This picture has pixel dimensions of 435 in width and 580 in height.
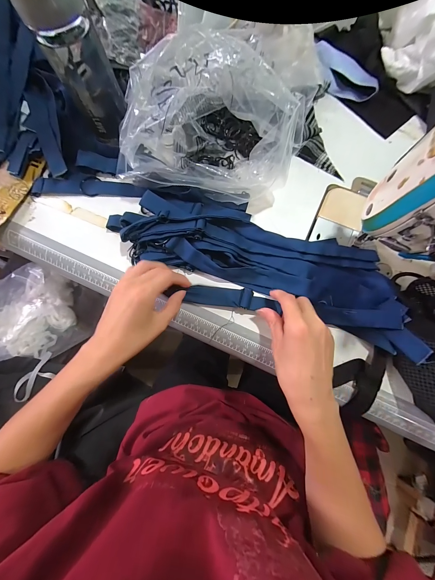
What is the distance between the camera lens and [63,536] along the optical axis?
0.189 m

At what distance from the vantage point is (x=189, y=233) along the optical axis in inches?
12.46

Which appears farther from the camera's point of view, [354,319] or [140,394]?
[140,394]

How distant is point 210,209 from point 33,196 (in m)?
0.284

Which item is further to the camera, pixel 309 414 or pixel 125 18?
pixel 125 18

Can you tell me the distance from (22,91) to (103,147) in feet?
0.507

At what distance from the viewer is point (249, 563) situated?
0.178m

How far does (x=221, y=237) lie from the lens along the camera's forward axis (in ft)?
1.060

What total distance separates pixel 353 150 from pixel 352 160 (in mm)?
20

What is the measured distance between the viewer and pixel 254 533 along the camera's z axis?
201mm

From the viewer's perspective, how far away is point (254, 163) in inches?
12.74

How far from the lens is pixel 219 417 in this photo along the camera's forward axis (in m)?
0.453

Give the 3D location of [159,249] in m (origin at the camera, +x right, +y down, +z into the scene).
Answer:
(-0.081, -0.056, 0.328)

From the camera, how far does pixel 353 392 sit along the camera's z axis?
0.985 feet

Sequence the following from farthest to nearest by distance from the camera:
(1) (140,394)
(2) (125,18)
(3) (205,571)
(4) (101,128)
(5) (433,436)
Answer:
(1) (140,394) → (2) (125,18) → (4) (101,128) → (5) (433,436) → (3) (205,571)

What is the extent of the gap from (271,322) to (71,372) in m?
0.235

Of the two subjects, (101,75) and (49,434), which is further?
(101,75)

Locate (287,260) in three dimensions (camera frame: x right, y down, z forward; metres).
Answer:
(0.096, -0.041, 0.323)

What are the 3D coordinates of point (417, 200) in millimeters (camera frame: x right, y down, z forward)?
(163, -73, 192)

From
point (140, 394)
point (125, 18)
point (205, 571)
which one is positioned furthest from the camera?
point (140, 394)

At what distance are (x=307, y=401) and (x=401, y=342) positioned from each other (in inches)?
5.73

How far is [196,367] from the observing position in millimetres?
522

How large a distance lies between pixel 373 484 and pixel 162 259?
26.01 inches
